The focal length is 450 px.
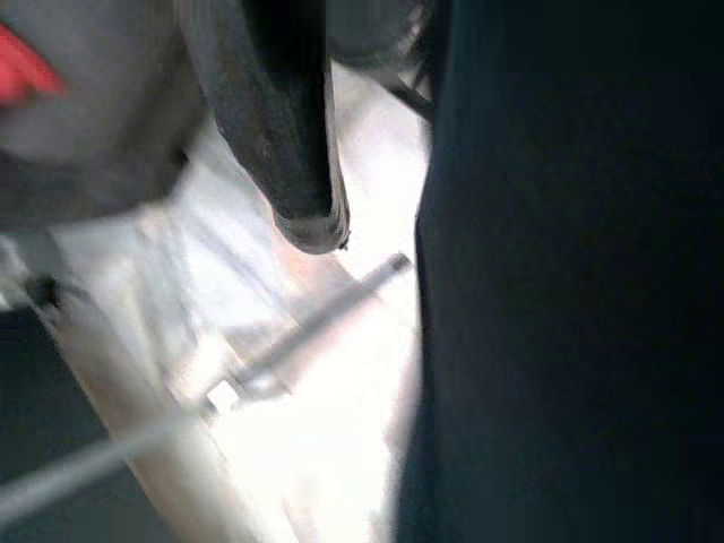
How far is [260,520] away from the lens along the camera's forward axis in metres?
1.00

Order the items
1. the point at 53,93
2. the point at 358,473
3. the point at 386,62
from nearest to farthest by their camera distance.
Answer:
the point at 386,62, the point at 53,93, the point at 358,473

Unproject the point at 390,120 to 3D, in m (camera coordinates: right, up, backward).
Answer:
(0.047, 0.249, -0.724)

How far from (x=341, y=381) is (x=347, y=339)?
86mm

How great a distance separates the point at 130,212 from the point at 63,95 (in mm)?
333

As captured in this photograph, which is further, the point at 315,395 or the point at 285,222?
the point at 315,395

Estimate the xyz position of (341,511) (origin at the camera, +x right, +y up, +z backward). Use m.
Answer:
(-0.042, -0.477, -0.893)

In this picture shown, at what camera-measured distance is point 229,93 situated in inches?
2.28

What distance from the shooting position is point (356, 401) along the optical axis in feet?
2.75

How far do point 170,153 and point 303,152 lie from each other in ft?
2.84

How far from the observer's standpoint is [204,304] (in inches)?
38.28

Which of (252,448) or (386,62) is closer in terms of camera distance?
(386,62)

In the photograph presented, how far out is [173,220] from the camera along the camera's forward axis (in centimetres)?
97.1

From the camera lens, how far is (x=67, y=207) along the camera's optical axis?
0.80 m

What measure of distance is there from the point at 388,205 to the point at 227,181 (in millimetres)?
343

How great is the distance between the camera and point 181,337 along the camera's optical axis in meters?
1.03

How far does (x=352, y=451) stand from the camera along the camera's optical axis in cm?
86.1

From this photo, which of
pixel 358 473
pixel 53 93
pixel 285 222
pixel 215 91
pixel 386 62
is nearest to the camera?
pixel 215 91

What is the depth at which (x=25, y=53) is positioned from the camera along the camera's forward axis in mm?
503

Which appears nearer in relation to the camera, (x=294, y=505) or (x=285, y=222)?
(x=285, y=222)

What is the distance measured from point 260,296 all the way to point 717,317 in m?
0.87

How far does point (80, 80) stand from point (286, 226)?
0.63m

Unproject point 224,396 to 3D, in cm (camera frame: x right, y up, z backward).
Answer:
(-17.8, -15.7, -57.7)
